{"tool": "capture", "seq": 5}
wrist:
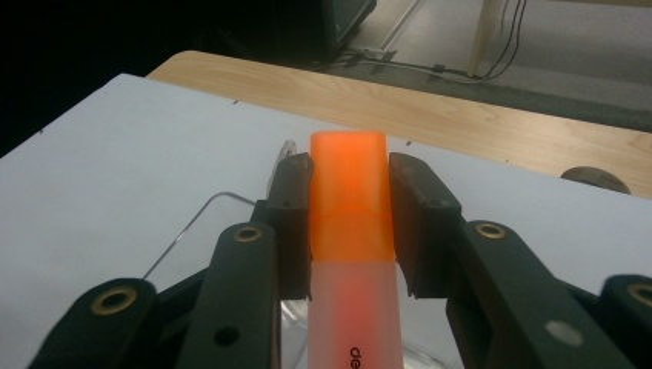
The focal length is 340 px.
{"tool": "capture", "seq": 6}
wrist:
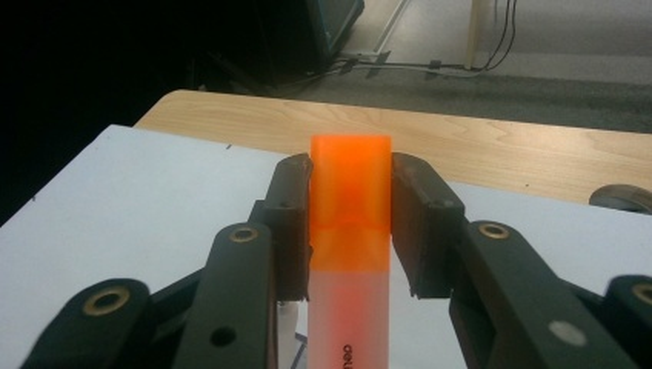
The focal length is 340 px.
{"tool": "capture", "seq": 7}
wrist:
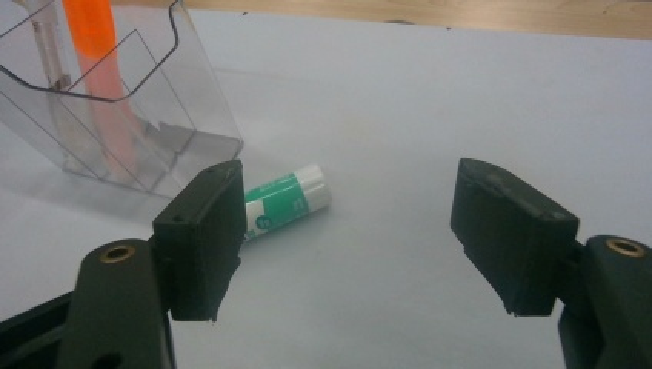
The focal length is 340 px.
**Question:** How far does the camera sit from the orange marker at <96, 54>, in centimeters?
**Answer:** 17.1

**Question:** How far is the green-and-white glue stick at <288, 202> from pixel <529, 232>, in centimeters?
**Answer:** 12.4

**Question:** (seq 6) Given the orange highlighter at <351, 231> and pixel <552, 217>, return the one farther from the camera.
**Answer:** pixel <552, 217>

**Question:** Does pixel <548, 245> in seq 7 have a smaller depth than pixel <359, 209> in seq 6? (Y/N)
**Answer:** Y

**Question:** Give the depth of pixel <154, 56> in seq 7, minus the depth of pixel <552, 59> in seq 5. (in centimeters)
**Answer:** -128.2

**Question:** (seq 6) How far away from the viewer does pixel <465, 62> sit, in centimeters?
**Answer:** 144.6

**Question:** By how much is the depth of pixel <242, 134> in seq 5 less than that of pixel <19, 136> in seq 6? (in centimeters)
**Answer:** 43.5

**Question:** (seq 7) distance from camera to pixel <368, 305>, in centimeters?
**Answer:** 16.3

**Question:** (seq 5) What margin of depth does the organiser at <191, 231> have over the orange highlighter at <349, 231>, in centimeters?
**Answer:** 17.9

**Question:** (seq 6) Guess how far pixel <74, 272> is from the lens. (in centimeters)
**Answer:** 29.5

